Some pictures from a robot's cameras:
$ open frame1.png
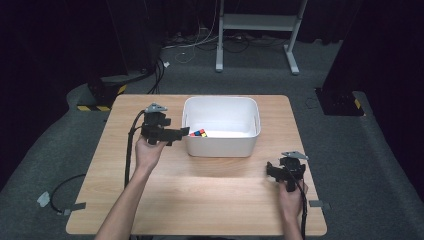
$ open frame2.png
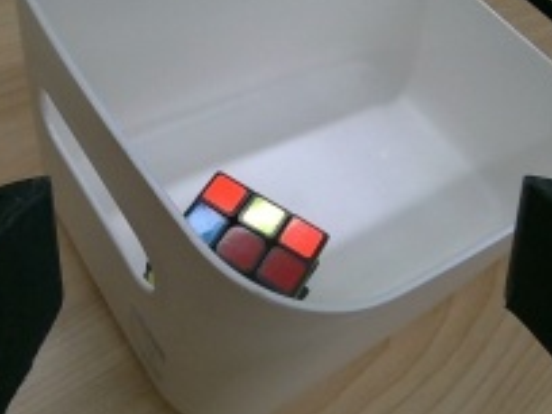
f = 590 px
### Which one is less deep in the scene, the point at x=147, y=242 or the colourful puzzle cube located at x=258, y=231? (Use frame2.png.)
point at x=147, y=242

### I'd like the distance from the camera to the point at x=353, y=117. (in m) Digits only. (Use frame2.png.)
0.38

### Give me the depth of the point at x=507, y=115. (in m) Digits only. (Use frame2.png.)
0.35

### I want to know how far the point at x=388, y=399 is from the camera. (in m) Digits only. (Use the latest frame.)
0.29

